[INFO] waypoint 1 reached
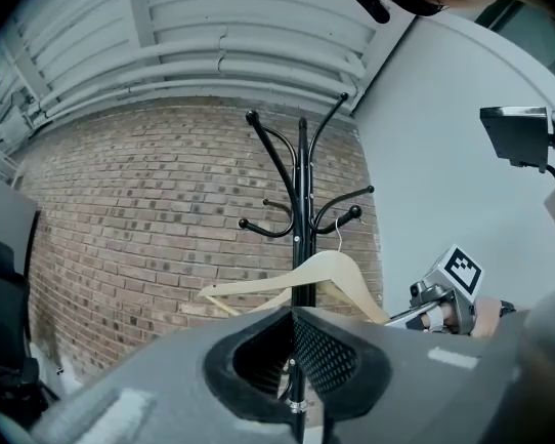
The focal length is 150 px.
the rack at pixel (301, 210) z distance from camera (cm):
31.7
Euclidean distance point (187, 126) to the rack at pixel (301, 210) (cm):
103.5
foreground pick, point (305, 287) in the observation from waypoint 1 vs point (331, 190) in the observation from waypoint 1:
point (305, 287) in the observation from waypoint 1
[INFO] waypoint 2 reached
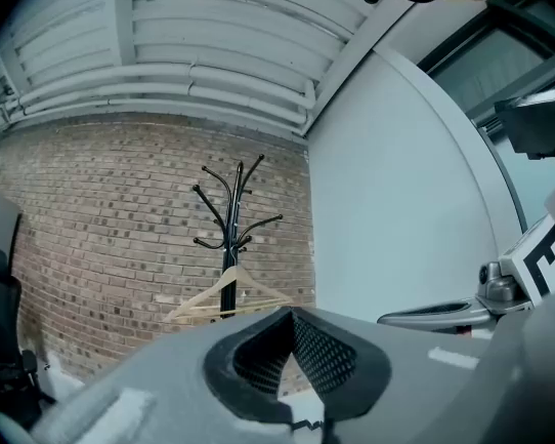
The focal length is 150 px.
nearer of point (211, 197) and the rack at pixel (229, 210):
rack at pixel (229, 210)
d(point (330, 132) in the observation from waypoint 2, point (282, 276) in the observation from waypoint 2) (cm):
119.0
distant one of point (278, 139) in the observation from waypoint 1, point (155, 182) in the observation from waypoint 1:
point (278, 139) in the observation from waypoint 1
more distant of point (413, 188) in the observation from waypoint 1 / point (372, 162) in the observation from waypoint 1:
point (372, 162) in the observation from waypoint 1
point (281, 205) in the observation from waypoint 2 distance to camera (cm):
116.5
